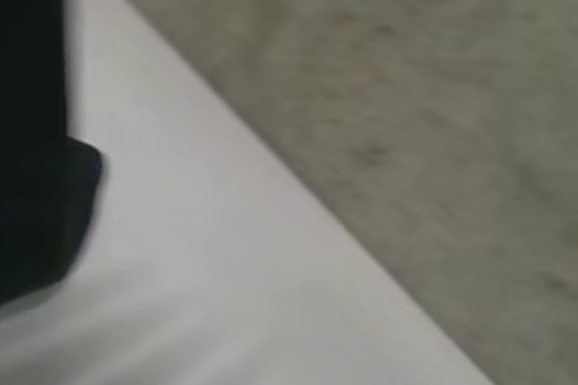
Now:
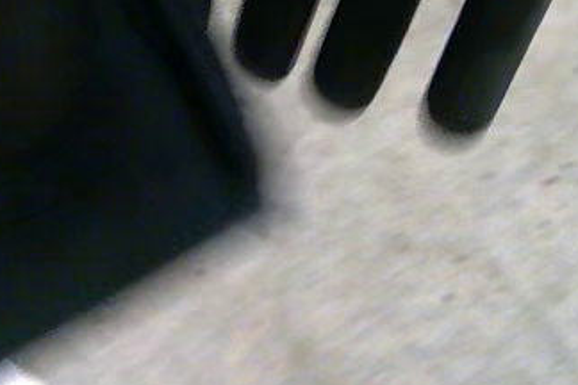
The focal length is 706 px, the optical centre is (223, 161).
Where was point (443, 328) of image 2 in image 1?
out of view
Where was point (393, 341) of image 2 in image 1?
out of view
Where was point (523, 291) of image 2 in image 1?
out of view
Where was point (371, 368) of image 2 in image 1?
out of view
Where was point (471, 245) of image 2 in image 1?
out of view
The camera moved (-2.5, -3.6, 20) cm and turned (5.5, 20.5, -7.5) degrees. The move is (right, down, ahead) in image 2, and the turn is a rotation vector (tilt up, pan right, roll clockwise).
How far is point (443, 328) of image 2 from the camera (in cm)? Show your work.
Same point in image 1: out of view, so can't triangulate
Estimated depth ≈ 48.8 cm
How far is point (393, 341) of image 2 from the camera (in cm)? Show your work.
Same point in image 1: out of view, so can't triangulate
Estimated depth ≈ 48.9 cm
